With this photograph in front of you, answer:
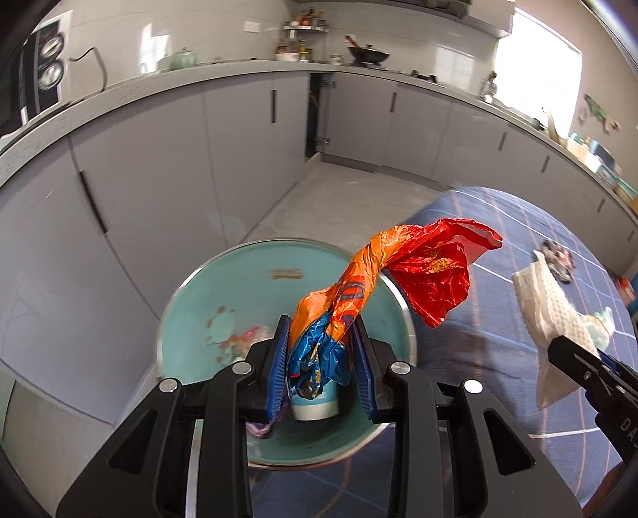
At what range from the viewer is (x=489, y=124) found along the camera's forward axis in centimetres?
116.0

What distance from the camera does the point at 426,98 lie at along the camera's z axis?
1.24m

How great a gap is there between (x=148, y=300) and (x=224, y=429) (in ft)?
2.27

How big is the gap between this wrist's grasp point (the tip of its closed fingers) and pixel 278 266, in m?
0.16

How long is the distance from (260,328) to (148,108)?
521mm

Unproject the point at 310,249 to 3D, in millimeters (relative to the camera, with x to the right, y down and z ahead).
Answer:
(-10, -13, 265)

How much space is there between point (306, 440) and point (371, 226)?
1.21m

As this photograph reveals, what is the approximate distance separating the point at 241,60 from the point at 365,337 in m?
1.78

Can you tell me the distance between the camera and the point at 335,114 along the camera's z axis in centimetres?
153.2

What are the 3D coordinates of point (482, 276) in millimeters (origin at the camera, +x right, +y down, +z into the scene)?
(177, 16, 226)

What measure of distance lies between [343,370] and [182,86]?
658 millimetres

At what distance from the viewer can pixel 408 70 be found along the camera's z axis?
1.49m

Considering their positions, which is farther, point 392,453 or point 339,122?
point 339,122

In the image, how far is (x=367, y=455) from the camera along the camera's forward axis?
158 mm

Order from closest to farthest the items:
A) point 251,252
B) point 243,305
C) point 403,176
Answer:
point 251,252, point 243,305, point 403,176

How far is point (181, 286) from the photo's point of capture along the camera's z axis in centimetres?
20.9

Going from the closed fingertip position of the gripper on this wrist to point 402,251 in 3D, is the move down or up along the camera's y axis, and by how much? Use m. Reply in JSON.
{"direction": "up", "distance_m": 0.040}

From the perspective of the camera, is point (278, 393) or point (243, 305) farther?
point (243, 305)

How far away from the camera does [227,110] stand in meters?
0.62

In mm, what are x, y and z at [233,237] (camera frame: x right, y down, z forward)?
(-346, -99, 945)

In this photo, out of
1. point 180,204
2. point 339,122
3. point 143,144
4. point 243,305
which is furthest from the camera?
point 339,122

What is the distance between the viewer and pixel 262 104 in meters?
0.78

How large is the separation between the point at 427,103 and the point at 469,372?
169.1 cm

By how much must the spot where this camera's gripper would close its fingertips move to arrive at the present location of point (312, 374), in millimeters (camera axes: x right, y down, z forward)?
(-3, 11, -39)

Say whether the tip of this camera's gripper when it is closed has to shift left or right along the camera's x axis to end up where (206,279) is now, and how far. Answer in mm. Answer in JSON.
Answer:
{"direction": "left", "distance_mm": 116}

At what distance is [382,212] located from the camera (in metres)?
1.43

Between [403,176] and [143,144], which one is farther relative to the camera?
[403,176]
